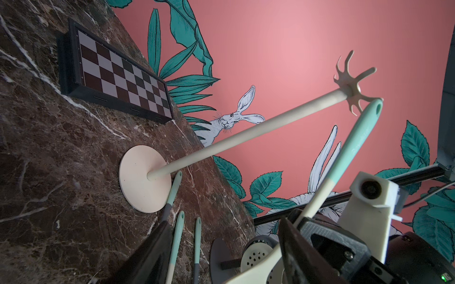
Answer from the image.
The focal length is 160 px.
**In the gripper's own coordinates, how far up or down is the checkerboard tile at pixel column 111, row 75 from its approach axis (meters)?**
It's 0.049 m up.

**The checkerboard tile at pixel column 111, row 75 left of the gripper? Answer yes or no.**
Yes

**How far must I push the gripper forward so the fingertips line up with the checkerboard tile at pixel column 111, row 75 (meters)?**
0.269 m more.

